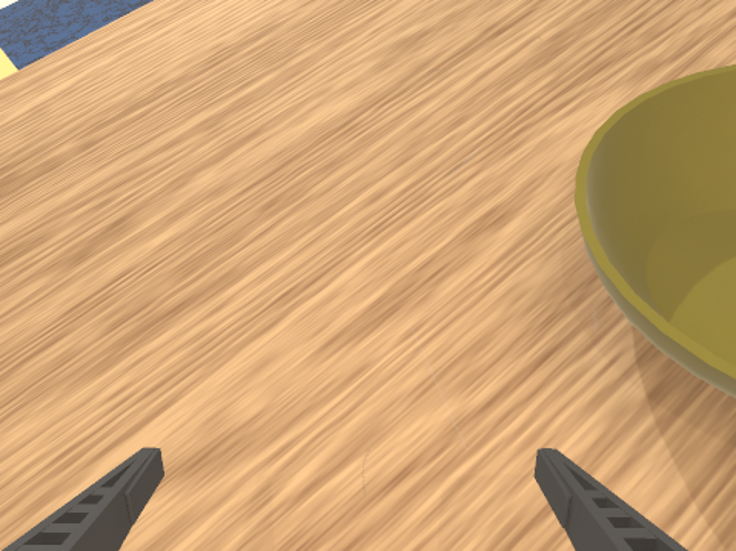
Camera distance of point column 9, row 247? roughly 23.8 centimetres
How far would I have to move to get from point column 97, row 138 to the bowl at column 726, row 229 in a straight line? roughly 33.2 centimetres
From the camera, how far is the bowl at column 726, row 229? roughly 17.6 centimetres
How much larger is the depth of point column 97, row 138 than that of point column 555, row 530? roughly 16.3 centimetres
Compute the depth of point column 509, row 198 in camera coordinates. roughly 20.6 centimetres
Say the depth of point column 117, row 215. roughly 24.0 centimetres
